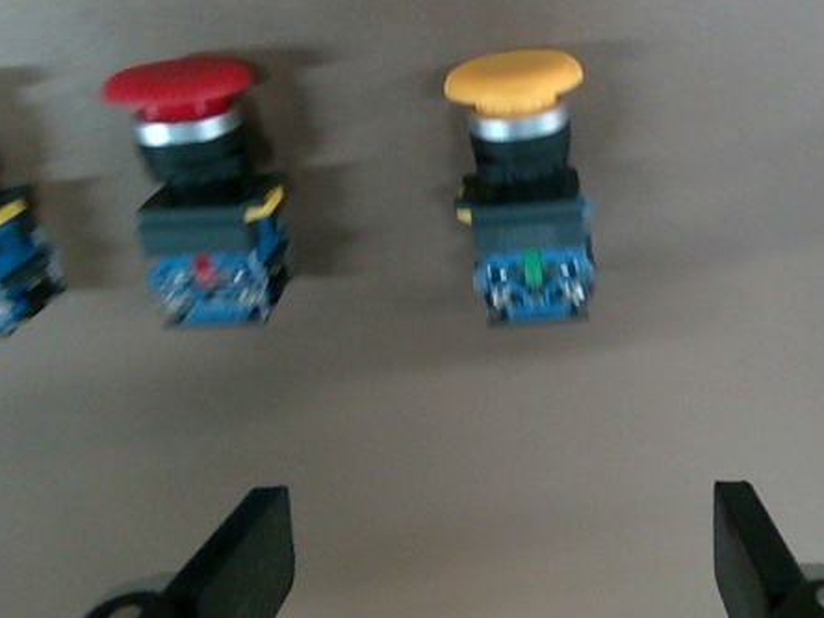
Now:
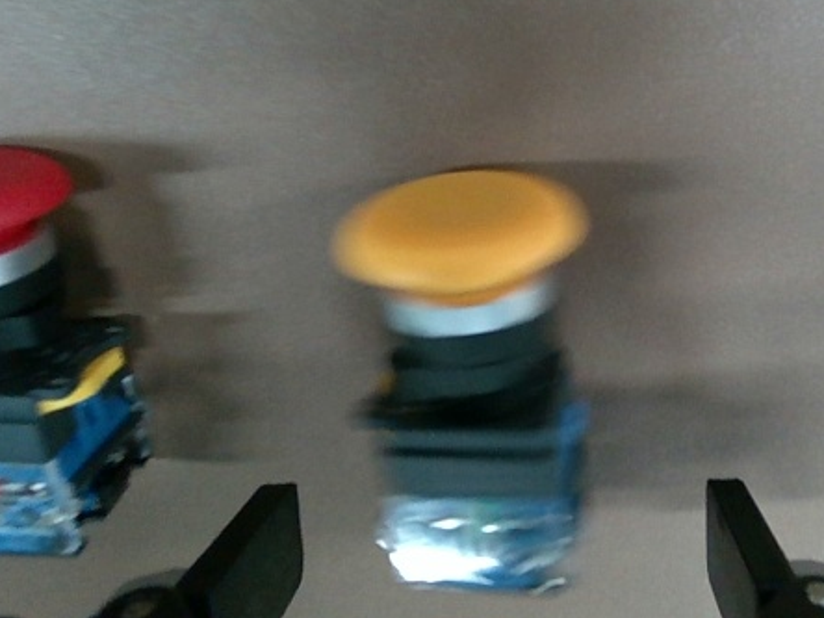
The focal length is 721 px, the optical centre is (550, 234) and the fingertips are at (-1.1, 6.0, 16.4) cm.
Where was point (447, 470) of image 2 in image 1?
[511, 232]
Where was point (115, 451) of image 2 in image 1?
[275, 265]
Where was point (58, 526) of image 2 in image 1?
[254, 300]
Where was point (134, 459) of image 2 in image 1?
[284, 275]
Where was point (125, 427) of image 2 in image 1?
[279, 250]
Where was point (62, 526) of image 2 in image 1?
[256, 300]
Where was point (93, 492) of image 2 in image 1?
[269, 286]
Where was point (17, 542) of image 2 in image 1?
[228, 315]
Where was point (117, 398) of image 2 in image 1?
[273, 230]
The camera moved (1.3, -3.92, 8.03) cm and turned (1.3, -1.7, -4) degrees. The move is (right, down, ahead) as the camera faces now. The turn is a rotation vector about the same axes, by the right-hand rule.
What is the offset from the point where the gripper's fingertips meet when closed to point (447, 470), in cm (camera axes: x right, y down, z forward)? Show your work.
Match in image 1: (511, 232)
Lens distortion: small
Without the rotation = (511, 232) rotated by (-1.3, 1.7, 4) degrees = (532, 246)
Disparity in y = 246 - 470 = -224 px
Pixels from centre = 246 - 234 = 12 px
Depth = (focal length * move down - pixels from centre * move ahead) / disparity = (721 * (-3.92) - 12 * 8.03) / (-224) = (-2826.32 - 96.36) / (-224) = -2922.68 / (-224) = 13.0 cm
Right of the camera = (x - centre x) * depth / focal length = (447 - 550) * 13.0 / 721 = -1.9 cm
Down from the camera = (y - centre y) * depth / focal length = (470 - 234) * 13.0 / 721 = 4.3 cm
Offset = (right, down, depth) - fingertips = (-1.9, 4.3, 13.0) - (-1.1, 6.0, 16.4) = (-0.8, -1.7, -3.4) cm
Between the fingers? no
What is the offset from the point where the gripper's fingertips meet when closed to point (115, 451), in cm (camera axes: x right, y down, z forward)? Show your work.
Match in image 1: (275, 265)
Lens distortion: small
Without the rotation = (275, 265) rotated by (-1.3, 1.7, 4) degrees = (297, 263)
Disparity in y = 263 - 451 = -188 px
Pixels from centre = 263 - 234 = 29 px
Depth = (focal length * move down - pixels from centre * move ahead) / disparity = (721 * (-3.92) - 29 * 8.03) / (-188) = (-2826.32 - 232.87) / (-188) = -3059.19 / (-188) = 16.3 cm
Right of the camera = (x - centre x) * depth / focal length = (115 - 550) * 16.3 / 721 = -9.8 cm
Down from the camera = (y - centre y) * depth / focal length = (451 - 234) * 16.3 / 721 = 4.9 cm
Offset = (right, down, depth) - fingertips = (-9.8, 4.9, 16.3) - (-1.1, 6.0, 16.4) = (-8.7, -1.1, -0.1) cm
Between the fingers? no
